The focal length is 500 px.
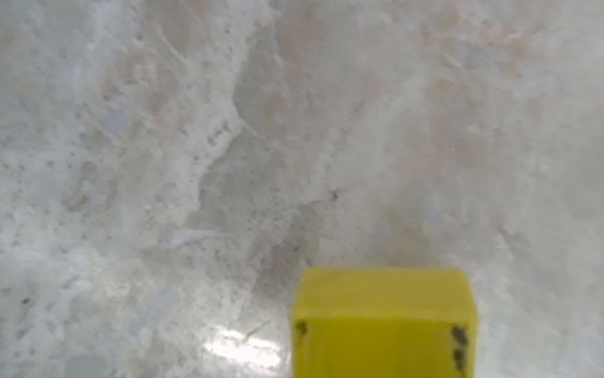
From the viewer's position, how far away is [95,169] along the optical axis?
0.380ft

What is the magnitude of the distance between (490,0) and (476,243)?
51 mm

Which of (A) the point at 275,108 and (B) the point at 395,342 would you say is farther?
(A) the point at 275,108

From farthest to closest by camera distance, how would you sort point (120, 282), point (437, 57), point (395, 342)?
point (120, 282) > point (437, 57) > point (395, 342)

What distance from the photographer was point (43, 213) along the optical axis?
12.0 cm

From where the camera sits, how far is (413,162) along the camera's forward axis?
108 mm

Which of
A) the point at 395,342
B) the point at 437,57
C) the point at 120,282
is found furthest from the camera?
the point at 120,282

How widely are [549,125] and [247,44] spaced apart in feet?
0.220

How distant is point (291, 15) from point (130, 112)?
0.128ft

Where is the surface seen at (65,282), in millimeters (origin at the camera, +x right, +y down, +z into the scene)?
(-51, 18, 124)

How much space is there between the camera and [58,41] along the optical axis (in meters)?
0.109

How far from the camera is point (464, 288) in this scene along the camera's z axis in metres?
0.081

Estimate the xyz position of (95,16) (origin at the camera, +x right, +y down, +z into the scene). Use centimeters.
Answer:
(-4.1, -3.3, 10.6)

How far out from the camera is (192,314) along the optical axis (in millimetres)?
124

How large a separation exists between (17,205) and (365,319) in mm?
83

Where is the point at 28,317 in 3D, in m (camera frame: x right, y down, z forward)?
(-0.059, 0.026, 0.127)

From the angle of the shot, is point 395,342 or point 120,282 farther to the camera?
point 120,282

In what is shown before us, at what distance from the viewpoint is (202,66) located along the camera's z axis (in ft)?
0.351

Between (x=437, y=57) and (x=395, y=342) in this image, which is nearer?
(x=395, y=342)

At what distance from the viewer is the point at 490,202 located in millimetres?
109

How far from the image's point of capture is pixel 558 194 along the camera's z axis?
0.107m

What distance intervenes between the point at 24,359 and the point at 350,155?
86 millimetres

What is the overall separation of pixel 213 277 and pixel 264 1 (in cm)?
5.8
